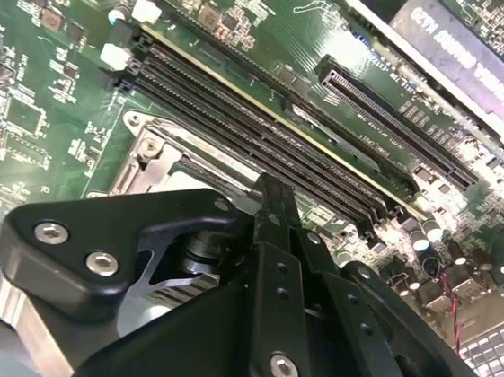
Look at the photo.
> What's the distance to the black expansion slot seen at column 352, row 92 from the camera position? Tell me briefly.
It's 14.4 cm away.
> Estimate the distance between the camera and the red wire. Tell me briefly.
About 20.5 cm.
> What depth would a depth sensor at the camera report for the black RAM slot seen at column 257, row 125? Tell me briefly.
Its depth is about 16.3 cm.
